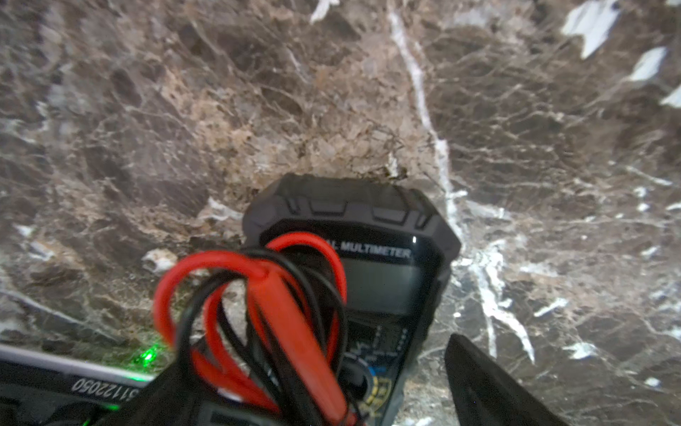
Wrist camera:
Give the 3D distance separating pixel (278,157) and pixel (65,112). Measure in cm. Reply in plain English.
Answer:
I get 8 cm.
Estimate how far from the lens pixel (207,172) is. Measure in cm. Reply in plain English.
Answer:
Roughly 9 cm from the viewpoint.
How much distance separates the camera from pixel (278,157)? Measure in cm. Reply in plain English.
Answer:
Estimated at 9 cm.
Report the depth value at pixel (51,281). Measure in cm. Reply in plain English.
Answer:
About 11 cm from the camera.
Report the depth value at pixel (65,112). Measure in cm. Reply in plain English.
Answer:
Roughly 8 cm from the viewpoint.
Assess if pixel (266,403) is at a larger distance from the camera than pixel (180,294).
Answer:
No
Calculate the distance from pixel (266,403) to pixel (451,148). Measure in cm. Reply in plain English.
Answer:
Roughly 10 cm in a straight line.
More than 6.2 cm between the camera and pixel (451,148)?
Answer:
Yes
